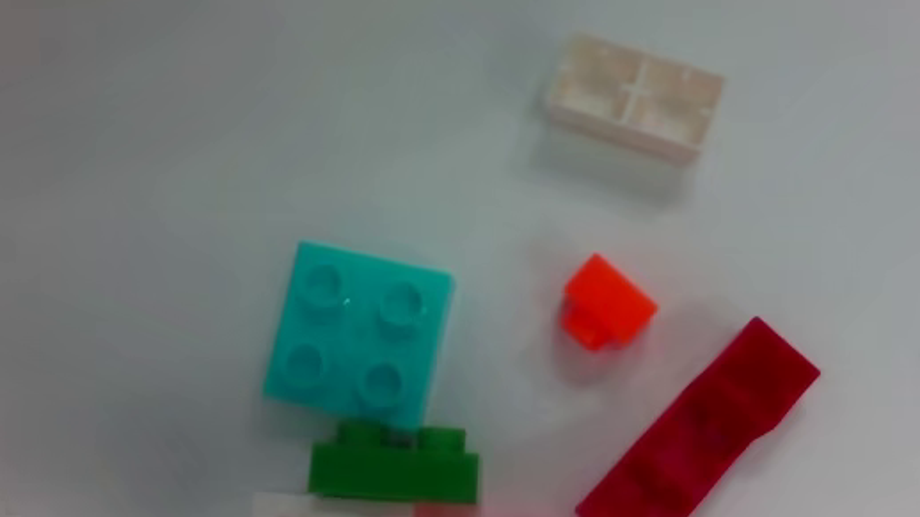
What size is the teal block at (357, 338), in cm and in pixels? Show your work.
Actual span ≈ 3.0 cm
Edges: (340, 414), (376, 258)
Apparent span = √((376 − 340)² + (414 − 258)²) = 160 px
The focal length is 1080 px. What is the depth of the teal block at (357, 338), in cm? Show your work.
Depth = focal length × actual span / apparent span = 1080 × 3.0 / 160 = 20.2 cm
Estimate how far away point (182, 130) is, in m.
0.222
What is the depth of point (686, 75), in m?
0.202
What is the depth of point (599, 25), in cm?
21.7
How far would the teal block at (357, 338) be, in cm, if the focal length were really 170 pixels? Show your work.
Depth = focal length × actual span / apparent span = 170 × 3.0 / 160 = 3.2 cm
